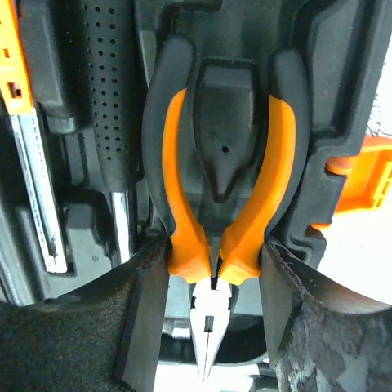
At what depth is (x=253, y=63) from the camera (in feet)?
0.407

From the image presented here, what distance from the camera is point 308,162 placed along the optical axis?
0.394 feet

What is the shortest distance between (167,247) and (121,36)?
0.270 feet

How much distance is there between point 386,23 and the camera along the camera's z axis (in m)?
0.094

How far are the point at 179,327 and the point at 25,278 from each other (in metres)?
0.089

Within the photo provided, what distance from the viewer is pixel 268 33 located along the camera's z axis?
0.390ft

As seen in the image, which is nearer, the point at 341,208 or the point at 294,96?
the point at 294,96

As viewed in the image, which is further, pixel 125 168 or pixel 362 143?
pixel 125 168

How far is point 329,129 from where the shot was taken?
116mm

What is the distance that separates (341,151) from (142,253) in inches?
3.23

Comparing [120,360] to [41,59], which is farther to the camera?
[41,59]

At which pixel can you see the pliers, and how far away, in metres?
[176,179], 0.122 metres

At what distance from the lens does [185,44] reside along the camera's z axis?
0.105 meters

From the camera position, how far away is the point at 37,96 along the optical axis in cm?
12.1

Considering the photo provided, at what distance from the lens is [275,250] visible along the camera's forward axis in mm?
116

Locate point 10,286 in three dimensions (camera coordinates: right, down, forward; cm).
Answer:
(-9.6, 4.7, 17.0)

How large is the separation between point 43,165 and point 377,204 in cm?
15.7

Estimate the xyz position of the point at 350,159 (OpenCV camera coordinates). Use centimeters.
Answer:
(6.1, -1.4, 12.3)
